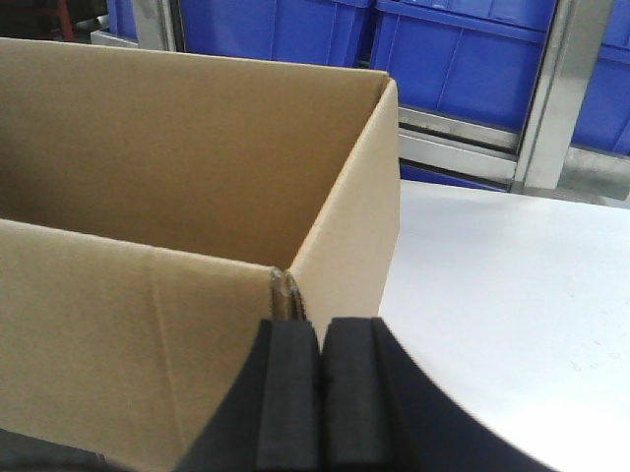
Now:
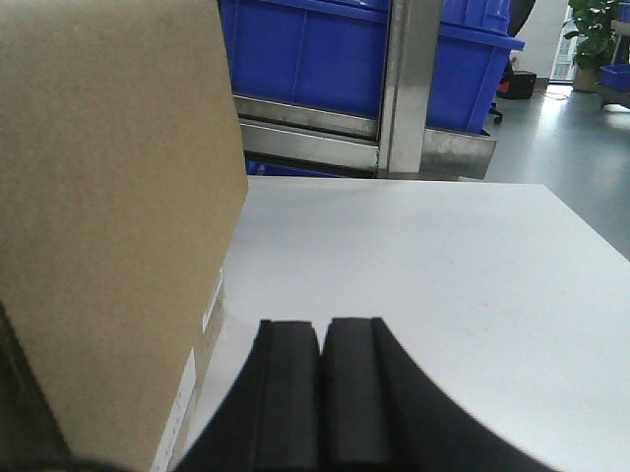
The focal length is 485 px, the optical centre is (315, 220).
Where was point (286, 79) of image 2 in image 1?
[434, 89]
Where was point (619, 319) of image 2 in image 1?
out of view
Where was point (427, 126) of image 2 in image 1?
[572, 143]
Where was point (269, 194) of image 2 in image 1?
[405, 199]
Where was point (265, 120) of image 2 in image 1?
[409, 126]
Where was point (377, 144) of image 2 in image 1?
[516, 158]
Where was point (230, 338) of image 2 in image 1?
hidden
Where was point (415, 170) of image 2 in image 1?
[552, 187]
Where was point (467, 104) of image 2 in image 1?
[619, 125]
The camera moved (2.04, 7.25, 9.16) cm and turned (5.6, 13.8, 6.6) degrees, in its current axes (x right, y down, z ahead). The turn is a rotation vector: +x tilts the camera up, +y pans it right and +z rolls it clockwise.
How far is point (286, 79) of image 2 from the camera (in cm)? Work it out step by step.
In image 1: (434, 89)
Lens distortion: small
Corrected for the turn = (434, 89) rotated by (-5.6, -13.8, -6.6) degrees = (301, 136)
Disparity in y = 136 − 79 = 57 px
Pixels from centre = 136 − 220 = -84 px
Depth = (focal length × move down − pixels from centre × move ahead) / disparity = (485 × 7.25 − (-84) × 9.16) / 57 = (3516.25 − (-769.44)) / 57 = 4285.69 / 57 = 75.2 cm
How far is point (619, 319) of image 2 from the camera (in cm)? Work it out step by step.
In image 1: out of view, so can't triangulate
Depth by eye ≈ 45.7 cm
